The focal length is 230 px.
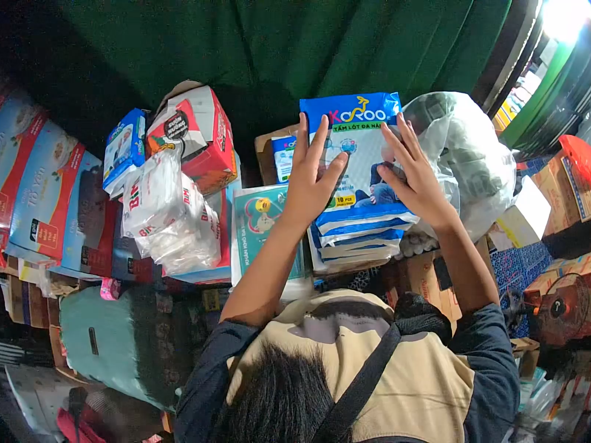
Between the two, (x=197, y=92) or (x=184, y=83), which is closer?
(x=184, y=83)

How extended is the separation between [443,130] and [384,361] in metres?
0.606

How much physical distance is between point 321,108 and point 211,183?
452mm

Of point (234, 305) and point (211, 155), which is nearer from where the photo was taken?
point (234, 305)

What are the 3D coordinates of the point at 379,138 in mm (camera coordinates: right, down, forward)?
(127, -127, 311)

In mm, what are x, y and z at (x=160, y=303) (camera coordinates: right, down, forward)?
(-638, 382, 882)

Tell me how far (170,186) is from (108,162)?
1.033 ft

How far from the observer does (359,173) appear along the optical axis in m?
0.317

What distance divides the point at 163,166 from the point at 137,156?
149 mm

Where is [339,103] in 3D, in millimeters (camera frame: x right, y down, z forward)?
(67, -187, 319)

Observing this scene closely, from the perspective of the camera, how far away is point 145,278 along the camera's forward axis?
840mm

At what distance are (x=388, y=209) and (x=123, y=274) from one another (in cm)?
103.6

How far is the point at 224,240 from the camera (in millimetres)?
667

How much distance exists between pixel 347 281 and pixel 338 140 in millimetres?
1147

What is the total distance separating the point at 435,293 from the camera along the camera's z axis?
0.820 metres

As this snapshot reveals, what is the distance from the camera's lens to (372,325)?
29.2cm

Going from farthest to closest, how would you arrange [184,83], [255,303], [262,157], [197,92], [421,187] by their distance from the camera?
[262,157] → [197,92] → [184,83] → [255,303] → [421,187]

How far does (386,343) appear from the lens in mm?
244

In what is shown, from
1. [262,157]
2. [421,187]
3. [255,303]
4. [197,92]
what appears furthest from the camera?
[262,157]

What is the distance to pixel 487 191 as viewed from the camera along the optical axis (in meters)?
0.472

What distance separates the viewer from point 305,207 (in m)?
0.313

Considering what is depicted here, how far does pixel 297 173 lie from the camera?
0.320 metres

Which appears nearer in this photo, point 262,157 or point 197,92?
point 197,92
